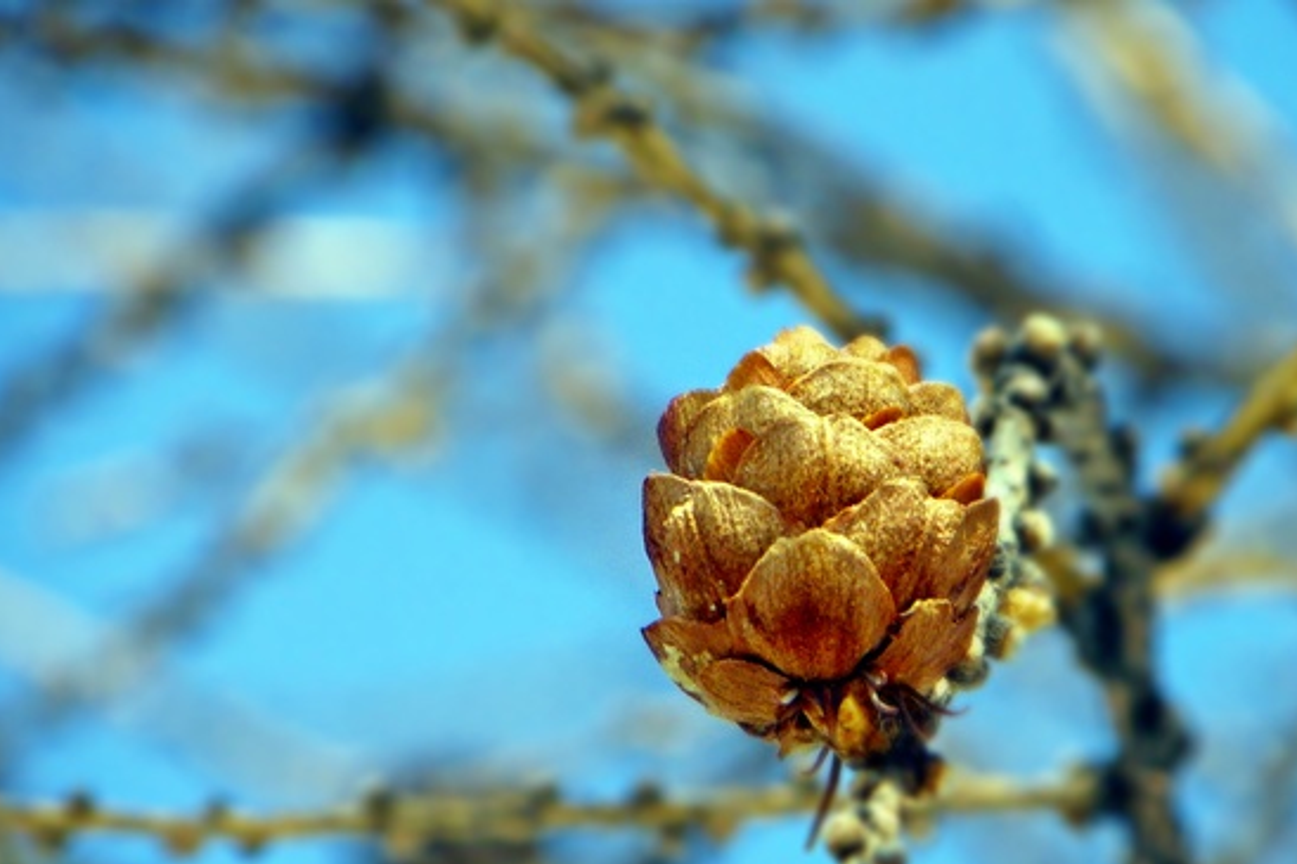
[request] Quick check: width of the brown dried pod?
[reply] 2.2 cm
